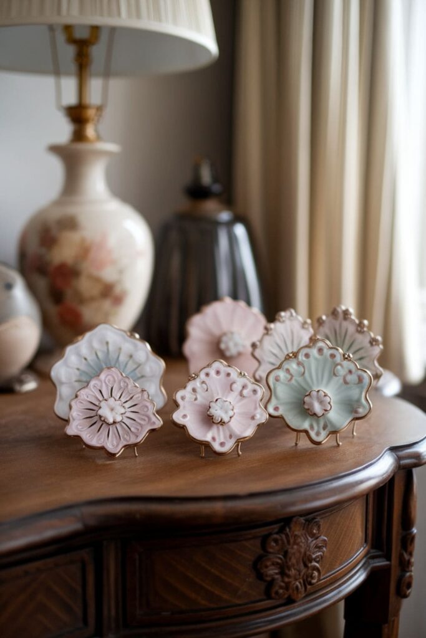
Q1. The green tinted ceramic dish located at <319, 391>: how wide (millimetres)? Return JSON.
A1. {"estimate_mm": 117}

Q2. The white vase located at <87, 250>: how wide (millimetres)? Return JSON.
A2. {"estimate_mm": 187}

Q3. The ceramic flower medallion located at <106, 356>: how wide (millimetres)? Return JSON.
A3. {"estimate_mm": 128}

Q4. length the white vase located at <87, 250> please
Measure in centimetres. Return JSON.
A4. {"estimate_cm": 26.3}

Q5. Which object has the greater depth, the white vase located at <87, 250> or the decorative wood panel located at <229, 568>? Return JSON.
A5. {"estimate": "white vase"}

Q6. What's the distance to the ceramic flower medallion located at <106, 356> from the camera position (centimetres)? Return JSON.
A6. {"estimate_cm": 116.3}

